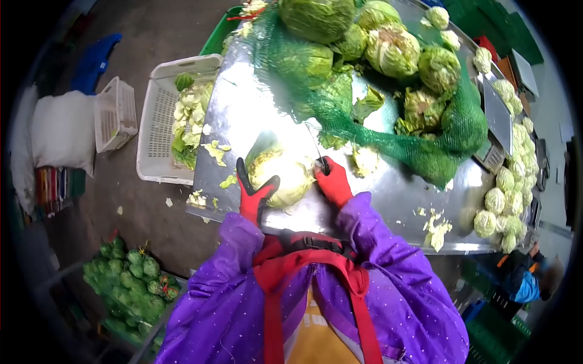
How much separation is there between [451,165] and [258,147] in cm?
50.3

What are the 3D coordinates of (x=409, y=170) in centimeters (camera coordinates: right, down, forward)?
(35.9, -3.9, 49.9)

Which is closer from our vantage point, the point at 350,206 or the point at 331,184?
the point at 350,206

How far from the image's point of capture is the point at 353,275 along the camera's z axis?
25.7 cm

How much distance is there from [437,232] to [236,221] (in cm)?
65.6

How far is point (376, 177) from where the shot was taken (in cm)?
49.5

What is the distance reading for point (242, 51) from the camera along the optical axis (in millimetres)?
440

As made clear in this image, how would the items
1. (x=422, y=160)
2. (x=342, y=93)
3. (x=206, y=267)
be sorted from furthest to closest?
(x=342, y=93)
(x=422, y=160)
(x=206, y=267)

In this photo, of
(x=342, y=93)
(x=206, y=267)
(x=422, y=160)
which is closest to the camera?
(x=206, y=267)

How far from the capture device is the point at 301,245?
37.9 cm

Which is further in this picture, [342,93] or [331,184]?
[342,93]

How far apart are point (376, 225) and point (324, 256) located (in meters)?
0.16

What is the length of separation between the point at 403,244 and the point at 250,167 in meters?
0.36

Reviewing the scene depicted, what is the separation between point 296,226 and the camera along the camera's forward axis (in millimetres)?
514

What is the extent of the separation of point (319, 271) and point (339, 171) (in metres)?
0.25

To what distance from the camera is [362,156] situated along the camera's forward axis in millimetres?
474

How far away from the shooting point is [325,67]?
363mm

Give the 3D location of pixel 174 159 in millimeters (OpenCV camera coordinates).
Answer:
(-676, -138, 901)

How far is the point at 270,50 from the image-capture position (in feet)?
1.14

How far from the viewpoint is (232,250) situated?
0.33m

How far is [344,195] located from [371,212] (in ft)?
0.25

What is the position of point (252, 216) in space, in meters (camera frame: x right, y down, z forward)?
(-0.083, 0.066, 0.370)
